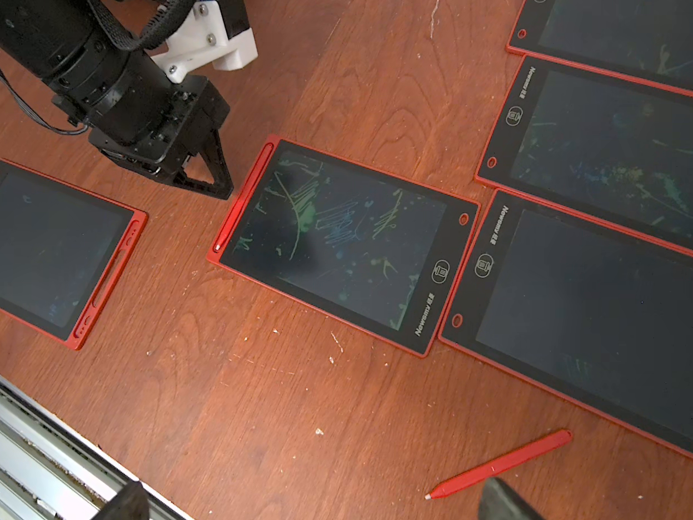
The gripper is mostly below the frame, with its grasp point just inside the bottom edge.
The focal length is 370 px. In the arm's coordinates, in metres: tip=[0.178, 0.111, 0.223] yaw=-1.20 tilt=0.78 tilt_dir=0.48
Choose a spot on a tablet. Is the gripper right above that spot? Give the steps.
Tablet: pixel (339, 233)
Going straight down, the gripper lands at: (352, 447)
Gap right in the image ≈ -0.008 m
Gap up in the image ≈ 0.172 m
Image right, in the arm's axes = (cos(yaw), sin(yaw)) = (cos(-1.20), sin(-1.20)) = (0.362, -0.932)
Image up, in the arm's axes = (-sin(yaw), cos(yaw)) = (0.932, 0.362)
Move = gap right × image right + gap up × image up = -0.008 × (0.362, -0.932) + 0.172 × (0.932, 0.362) = (0.157, 0.070) m
Goal = tip + move = (0.178, 0.111) + (0.157, 0.070) = (0.335, 0.181) m
Length of the move = √(0.157² + 0.070²) = 0.172 m
Lined up (within 0.02 m)? 0.172 ≥ 0.02, so no
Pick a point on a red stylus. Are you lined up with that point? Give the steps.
Red stylus: pixel (498, 465)
Going straight down, the gripper lands at: (352, 447)
Gap right in the image ≈ 0.110 m
Gap up in the image ≈ -0.010 m
Image right, in the arm's axes = (cos(yaw), sin(yaw)) = (cos(-1.20), sin(-1.20)) = (0.362, -0.932)
Image up, in the arm's axes = (-sin(yaw), cos(yaw)) = (0.932, 0.362)
Move = gap right × image right + gap up × image up = 0.110 × (0.362, -0.932) + (-0.010) × (0.932, 0.362) = (0.030, -0.106) m
Goal = tip + move = (0.178, 0.111) + (0.030, -0.106) = (0.208, 0.005) m
Length of the move = √(0.030² + (-0.106)²) = 0.110 m
Lined up (within 0.02 m)? 0.110 ≥ 0.02, so no
